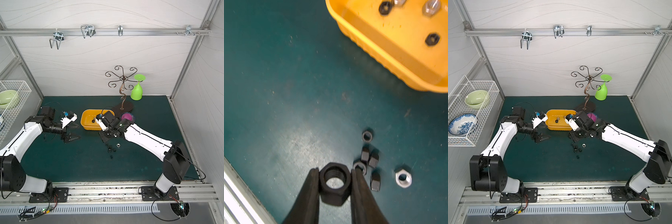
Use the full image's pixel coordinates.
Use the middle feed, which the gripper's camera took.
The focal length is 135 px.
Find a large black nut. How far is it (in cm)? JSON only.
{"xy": [335, 198], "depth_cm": 7.9}
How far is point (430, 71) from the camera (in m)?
0.235
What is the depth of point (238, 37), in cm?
32.5
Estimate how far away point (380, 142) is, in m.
0.240
